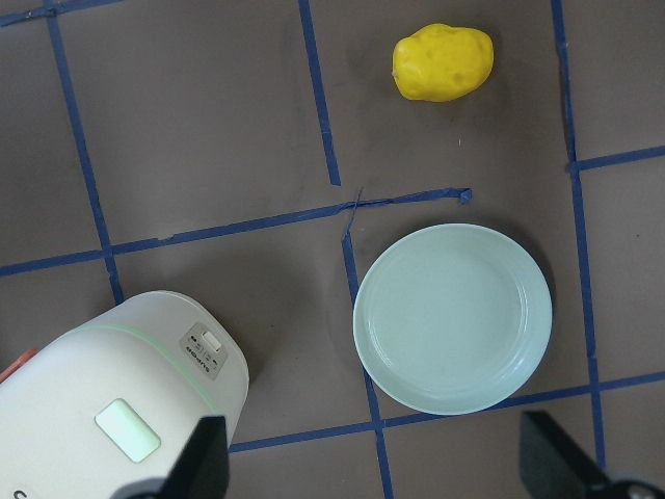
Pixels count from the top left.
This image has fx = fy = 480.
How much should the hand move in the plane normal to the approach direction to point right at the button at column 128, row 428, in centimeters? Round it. 15 left and 8 down
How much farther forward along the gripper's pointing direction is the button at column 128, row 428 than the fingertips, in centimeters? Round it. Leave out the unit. 16
